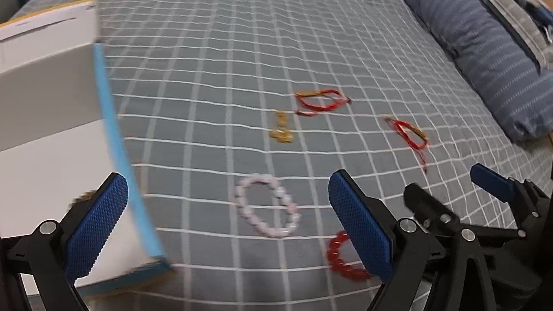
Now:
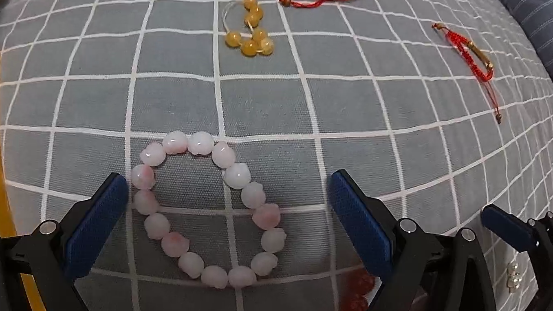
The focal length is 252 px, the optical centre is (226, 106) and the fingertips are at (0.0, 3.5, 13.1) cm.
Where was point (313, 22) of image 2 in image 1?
[312, 124]
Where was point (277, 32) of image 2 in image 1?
[294, 130]
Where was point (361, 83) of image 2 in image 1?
[333, 155]
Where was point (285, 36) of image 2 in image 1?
[298, 132]
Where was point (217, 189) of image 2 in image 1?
[272, 197]
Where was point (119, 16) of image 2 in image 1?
[212, 112]
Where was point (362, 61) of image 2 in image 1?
[335, 145]
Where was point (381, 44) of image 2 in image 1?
[347, 135]
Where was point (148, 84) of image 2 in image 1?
[237, 152]
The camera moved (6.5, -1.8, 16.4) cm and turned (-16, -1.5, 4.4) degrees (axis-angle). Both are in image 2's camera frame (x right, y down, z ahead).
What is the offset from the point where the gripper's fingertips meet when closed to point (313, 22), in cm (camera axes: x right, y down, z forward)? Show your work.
Match in image 1: (312, 124)
Lens distortion: too large to triangulate
Depth by eye ≈ 16.4 cm
Right of the camera ≈ 6.1 cm
Down from the camera ≈ -6.0 cm
Offset = (right, down, depth) − fingertips = (6.1, -6.0, 16.4) − (0.0, 3.5, 13.1) = (6.1, -9.5, 3.3) cm
Would closing now pinch that exact spot? no
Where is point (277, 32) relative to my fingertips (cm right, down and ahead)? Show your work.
Match in image 1: (294, 130)
Lens distortion: too large to triangulate
Depth by eye ≈ 15.8 cm
Right of the camera ≈ 3.3 cm
Down from the camera ≈ -4.9 cm
Offset = (right, down, depth) − fingertips = (3.3, -4.9, 15.8) − (0.0, 3.5, 13.1) = (3.3, -8.4, 2.7) cm
Would closing now pinch that exact spot? no
